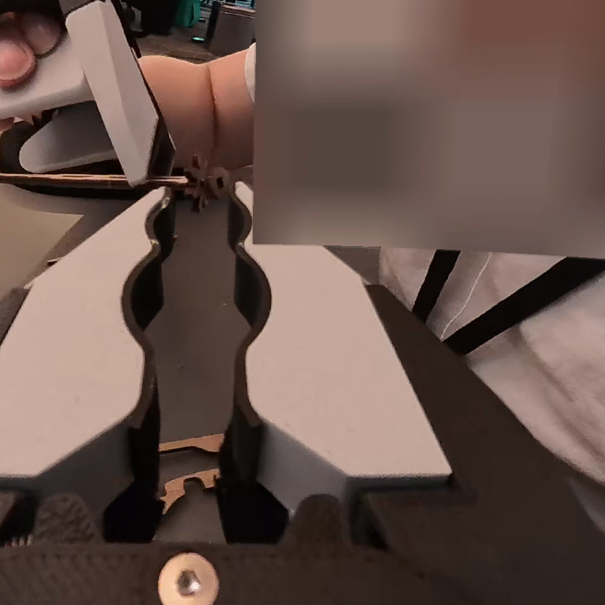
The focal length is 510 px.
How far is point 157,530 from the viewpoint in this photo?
20.9 centimetres

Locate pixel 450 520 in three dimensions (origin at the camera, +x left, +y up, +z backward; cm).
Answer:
(-1.6, -2.4, -6.8)

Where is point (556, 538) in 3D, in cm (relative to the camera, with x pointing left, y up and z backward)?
(-2.7, -2.5, -6.8)

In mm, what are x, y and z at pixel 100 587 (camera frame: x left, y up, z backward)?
(21, -28, -51)

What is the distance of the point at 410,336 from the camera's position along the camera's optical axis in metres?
0.09

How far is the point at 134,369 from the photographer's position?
0.251 ft

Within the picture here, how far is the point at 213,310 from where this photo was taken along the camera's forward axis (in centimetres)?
32.9

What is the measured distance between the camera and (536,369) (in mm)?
323

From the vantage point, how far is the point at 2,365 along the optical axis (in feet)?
0.24

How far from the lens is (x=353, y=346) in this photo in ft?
0.28

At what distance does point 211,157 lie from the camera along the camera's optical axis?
463 mm

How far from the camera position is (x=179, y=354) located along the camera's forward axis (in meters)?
0.29
